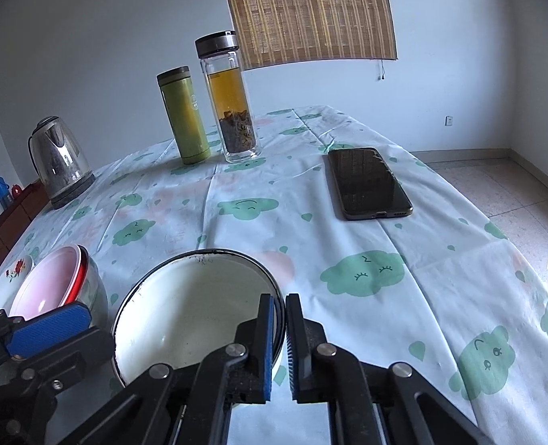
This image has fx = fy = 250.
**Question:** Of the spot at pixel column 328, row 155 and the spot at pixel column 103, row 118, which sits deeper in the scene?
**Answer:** The spot at pixel column 103, row 118.

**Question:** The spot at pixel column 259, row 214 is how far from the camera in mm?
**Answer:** About 267 mm.

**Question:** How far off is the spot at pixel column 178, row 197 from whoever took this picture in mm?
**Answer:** About 332 mm.

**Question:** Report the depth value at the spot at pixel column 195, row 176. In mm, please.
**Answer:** About 385 mm.

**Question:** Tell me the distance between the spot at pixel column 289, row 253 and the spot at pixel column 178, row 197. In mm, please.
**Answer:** About 202 mm.

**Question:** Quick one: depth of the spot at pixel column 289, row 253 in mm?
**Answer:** About 212 mm.

